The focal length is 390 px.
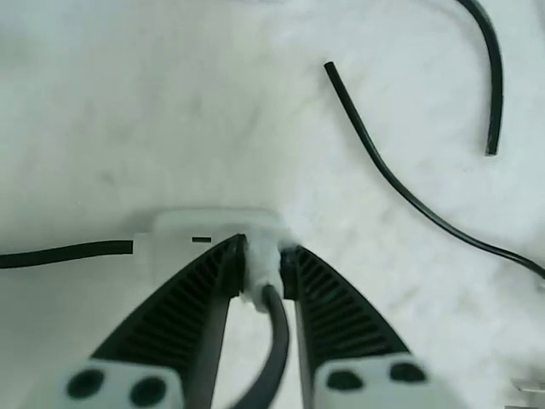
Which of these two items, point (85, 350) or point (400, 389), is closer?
point (400, 389)

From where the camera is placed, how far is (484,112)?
17.2 centimetres

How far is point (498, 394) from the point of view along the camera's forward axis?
0.17 meters

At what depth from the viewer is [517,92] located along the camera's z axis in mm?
173

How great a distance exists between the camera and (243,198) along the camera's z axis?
16.1cm

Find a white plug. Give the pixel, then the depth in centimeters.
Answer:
(257, 274), 12.3 centimeters

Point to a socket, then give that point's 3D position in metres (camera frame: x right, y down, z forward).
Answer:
(183,243), at (-0.034, 0.018, 0.157)

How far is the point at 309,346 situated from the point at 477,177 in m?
0.13

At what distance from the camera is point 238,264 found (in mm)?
125

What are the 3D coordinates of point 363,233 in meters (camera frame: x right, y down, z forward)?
(0.041, 0.015, 0.167)

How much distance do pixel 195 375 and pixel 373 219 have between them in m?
0.11

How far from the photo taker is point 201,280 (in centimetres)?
11.0

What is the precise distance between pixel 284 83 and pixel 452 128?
76 millimetres

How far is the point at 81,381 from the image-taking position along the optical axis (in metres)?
0.07

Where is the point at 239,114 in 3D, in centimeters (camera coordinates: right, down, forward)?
(-1.2, -3.5, 16.2)

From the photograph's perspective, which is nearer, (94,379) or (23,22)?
(94,379)

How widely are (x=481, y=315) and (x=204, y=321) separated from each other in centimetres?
13.7

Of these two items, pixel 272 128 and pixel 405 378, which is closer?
pixel 405 378

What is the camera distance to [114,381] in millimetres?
73
